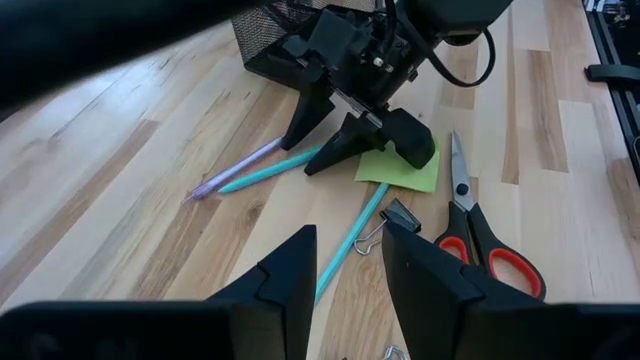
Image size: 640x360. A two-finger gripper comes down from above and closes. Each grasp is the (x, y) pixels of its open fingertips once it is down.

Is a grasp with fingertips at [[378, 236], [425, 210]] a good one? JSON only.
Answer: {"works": true}

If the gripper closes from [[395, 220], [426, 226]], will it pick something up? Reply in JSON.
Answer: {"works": false, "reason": "finger_hits_object"}

